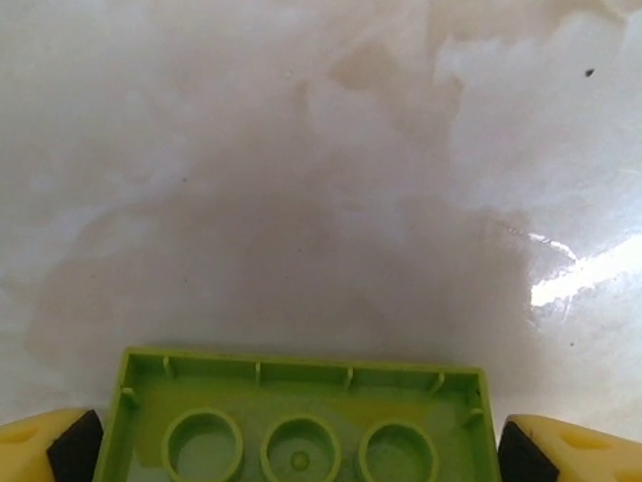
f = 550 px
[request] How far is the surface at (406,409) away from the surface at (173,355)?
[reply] 0.041 m.
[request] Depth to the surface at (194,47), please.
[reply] 0.086 m.
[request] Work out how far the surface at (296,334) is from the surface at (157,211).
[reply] 0.034 m.
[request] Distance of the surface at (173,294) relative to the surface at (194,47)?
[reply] 0.043 m.
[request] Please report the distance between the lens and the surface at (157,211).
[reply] 0.093 m.
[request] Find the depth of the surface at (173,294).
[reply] 0.098 m.
